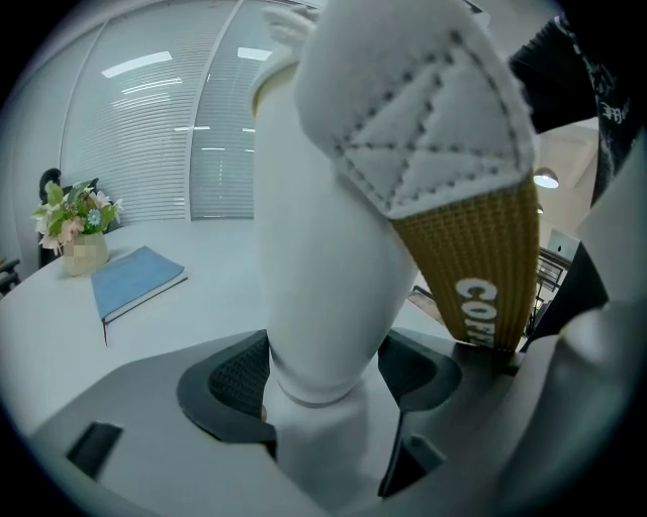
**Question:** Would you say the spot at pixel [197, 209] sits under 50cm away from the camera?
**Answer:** No

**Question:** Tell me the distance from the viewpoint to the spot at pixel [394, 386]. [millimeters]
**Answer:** 64mm or so.

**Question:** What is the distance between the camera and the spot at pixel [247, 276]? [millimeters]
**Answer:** It's about 247mm away.

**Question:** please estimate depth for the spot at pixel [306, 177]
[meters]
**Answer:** I'd estimate 0.03m.

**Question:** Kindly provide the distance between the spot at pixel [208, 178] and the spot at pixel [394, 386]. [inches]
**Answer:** That's roughly 38in.

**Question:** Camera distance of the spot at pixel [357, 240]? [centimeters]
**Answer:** Looks like 4cm.

